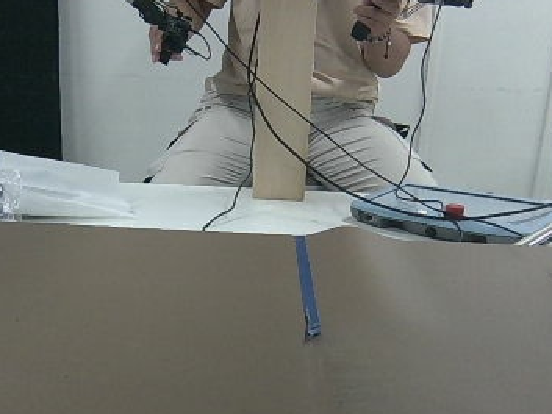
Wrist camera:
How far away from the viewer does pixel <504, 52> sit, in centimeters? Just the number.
260.5

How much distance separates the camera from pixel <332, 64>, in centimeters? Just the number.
172.1

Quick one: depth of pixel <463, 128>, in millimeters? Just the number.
2663

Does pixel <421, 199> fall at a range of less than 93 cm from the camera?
no

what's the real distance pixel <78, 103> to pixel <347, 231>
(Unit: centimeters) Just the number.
204.3

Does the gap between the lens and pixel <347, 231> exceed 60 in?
no

